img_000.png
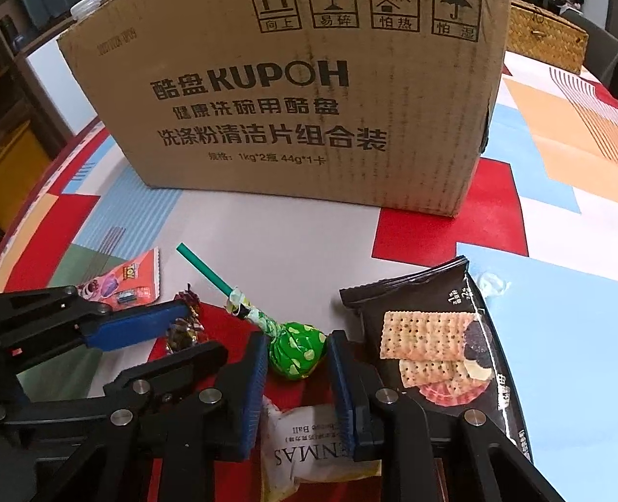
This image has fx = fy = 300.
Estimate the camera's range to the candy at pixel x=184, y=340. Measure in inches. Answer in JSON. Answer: {"estimate_in": 5}
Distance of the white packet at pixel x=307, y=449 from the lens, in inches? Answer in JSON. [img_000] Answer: {"estimate_in": 3}
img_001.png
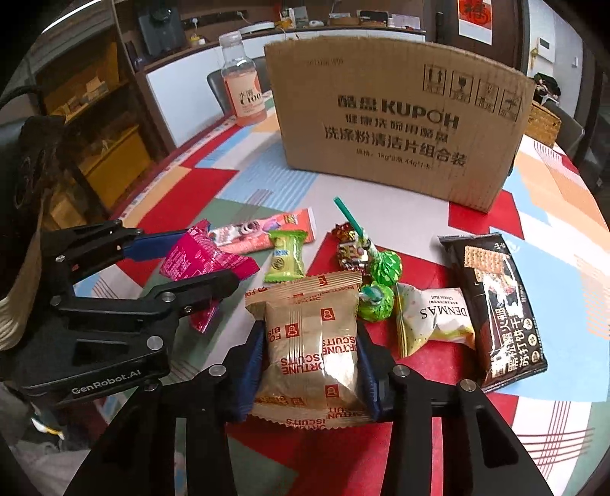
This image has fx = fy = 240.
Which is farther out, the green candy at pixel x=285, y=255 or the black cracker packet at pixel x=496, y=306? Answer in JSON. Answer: {"estimate": "green candy"}
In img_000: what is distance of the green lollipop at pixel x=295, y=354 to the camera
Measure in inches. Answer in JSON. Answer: {"estimate_in": 4}
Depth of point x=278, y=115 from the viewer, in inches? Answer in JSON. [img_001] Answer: {"estimate_in": 8}
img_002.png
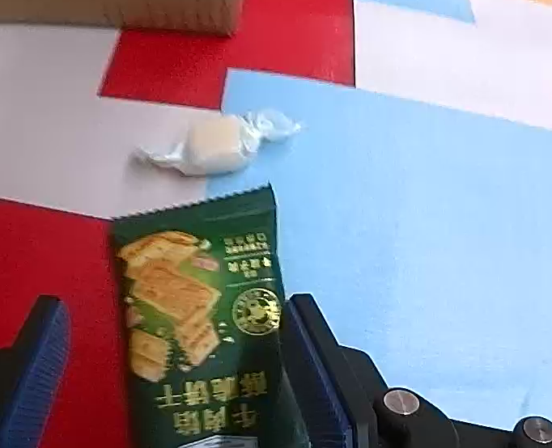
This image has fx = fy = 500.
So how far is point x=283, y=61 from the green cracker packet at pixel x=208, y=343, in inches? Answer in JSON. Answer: {"estimate_in": 4}
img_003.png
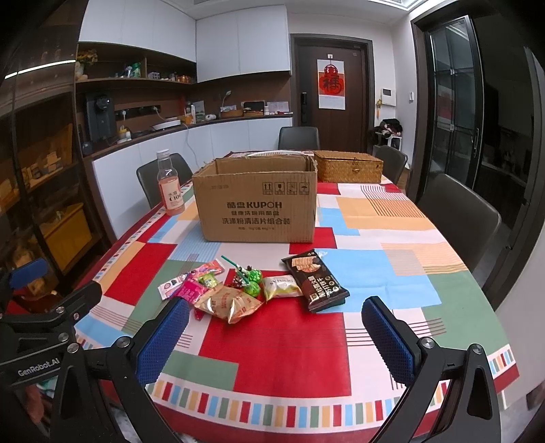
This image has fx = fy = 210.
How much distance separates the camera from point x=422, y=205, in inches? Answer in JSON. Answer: {"estimate_in": 25}
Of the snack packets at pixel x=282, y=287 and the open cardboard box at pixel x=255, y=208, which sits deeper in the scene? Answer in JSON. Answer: {"estimate": "open cardboard box"}
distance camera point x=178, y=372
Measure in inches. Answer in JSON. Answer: {"estimate_in": 8}
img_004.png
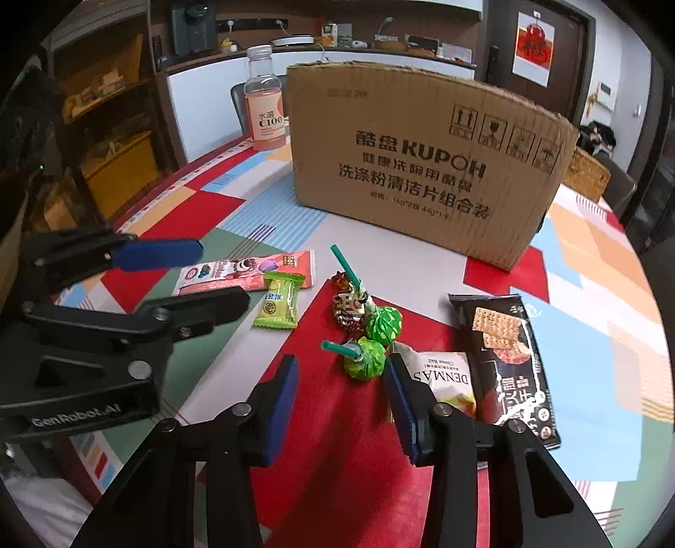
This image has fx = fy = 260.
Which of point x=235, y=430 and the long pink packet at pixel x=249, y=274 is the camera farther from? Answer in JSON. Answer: {"estimate": "long pink packet at pixel x=249, y=274"}
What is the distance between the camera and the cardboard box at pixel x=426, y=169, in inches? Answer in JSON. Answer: {"estimate_in": 7}
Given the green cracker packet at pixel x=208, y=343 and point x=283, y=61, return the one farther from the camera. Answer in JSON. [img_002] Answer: {"estimate": "point x=283, y=61"}
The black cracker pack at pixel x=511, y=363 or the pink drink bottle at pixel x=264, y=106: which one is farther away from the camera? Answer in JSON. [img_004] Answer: {"estimate": "pink drink bottle"}
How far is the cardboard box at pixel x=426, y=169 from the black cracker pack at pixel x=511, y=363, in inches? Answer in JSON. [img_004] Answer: {"estimate_in": 6}
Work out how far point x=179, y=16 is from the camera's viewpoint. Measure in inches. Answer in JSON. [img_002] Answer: {"estimate_in": 7}
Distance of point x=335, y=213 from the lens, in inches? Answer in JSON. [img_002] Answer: {"estimate_in": 7}
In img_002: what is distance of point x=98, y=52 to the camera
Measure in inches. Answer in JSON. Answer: {"estimate_in": 7}
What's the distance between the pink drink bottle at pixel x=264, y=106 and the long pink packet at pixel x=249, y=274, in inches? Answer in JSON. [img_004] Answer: {"estimate_in": 12}
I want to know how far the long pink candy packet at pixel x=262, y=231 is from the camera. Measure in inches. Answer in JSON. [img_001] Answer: {"estimate_in": 8}
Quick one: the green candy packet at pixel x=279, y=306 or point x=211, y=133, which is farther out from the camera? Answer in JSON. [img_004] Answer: {"estimate": "point x=211, y=133"}
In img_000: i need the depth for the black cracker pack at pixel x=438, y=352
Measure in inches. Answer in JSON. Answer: {"estimate_in": 4}
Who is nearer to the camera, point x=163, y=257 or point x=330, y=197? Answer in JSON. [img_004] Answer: {"estimate": "point x=163, y=257"}
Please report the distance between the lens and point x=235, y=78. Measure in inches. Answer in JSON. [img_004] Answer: {"estimate_in": 30}
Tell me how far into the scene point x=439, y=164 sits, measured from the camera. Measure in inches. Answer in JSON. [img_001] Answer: {"estimate_in": 7}
